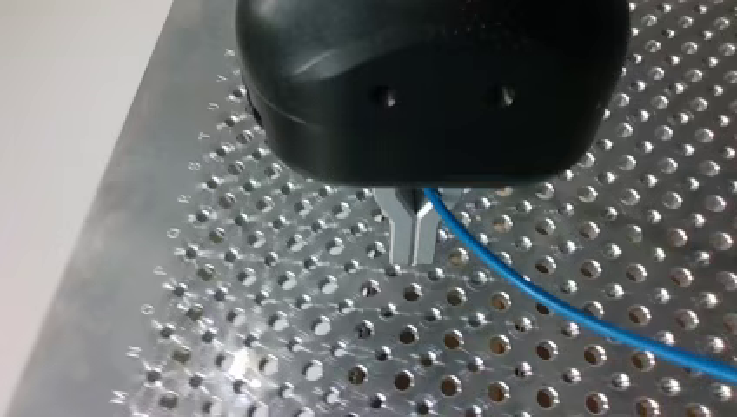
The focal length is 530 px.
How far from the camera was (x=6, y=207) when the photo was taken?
281 millimetres

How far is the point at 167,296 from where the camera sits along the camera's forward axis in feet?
0.83

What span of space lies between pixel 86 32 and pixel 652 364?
36.7 cm

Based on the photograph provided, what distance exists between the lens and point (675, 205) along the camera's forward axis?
256 millimetres

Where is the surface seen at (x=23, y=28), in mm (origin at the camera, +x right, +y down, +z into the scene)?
(-226, -126, 339)

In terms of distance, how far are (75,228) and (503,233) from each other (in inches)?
8.53

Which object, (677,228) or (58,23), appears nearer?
(677,228)

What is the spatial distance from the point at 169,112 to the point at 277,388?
6.68 inches

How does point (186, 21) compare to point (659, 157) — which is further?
point (186, 21)

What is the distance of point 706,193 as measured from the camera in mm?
258

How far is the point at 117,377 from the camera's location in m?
0.24

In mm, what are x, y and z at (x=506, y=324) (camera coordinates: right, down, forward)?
(59, 44, 237)

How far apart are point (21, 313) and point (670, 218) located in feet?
1.03

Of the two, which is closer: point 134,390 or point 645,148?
point 134,390

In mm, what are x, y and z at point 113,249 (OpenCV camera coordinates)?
(-131, 12, 266)

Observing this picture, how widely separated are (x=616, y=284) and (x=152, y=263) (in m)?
0.22

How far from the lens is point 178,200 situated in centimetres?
27.6

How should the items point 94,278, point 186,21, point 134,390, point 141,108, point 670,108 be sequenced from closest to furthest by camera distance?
point 134,390 < point 94,278 < point 670,108 < point 141,108 < point 186,21

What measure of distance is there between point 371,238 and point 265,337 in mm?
68

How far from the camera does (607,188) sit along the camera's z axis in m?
0.26

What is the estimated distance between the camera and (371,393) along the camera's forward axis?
0.23 metres

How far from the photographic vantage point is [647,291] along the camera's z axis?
0.24 meters

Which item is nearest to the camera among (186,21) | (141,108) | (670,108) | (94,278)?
(94,278)
